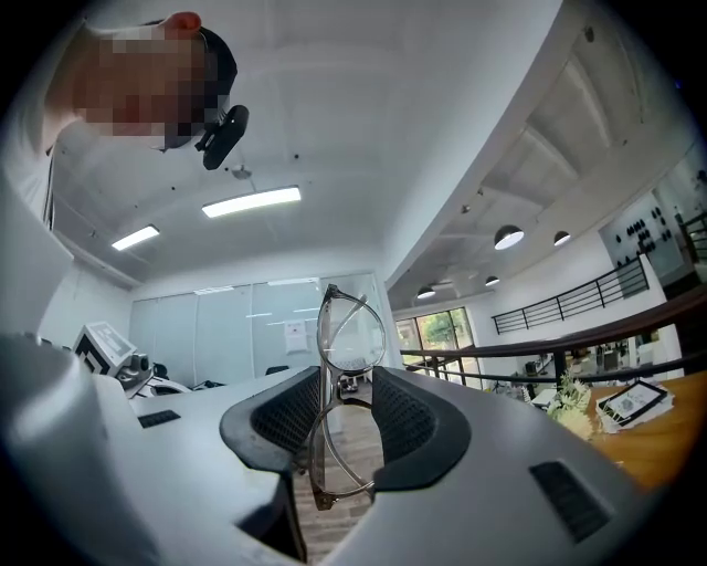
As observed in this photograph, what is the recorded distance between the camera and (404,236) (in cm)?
200.8

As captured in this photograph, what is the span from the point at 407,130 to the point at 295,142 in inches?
56.05

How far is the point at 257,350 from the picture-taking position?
7.205 ft

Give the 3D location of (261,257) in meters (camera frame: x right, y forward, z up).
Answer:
(-1.598, 2.708, 0.462)

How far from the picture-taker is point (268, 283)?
101.54 inches

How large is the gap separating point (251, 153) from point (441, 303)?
6.758 metres

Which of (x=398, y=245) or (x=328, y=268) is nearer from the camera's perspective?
(x=398, y=245)

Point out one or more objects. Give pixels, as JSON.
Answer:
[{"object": "glasses", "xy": [351, 337]}]

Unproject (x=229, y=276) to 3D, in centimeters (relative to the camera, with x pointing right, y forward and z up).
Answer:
(-213.3, 252.3, 11.2)

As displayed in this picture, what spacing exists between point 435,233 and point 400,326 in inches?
199.22

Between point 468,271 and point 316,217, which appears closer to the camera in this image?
point 316,217

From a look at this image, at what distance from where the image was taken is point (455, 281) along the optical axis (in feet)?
15.800

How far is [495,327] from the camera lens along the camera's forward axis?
601.4 centimetres

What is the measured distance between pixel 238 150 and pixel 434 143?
2384 millimetres

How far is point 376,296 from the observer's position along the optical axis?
2.718 meters

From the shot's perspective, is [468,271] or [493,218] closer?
[493,218]

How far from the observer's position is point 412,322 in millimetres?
6229

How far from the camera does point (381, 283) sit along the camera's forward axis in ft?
9.059
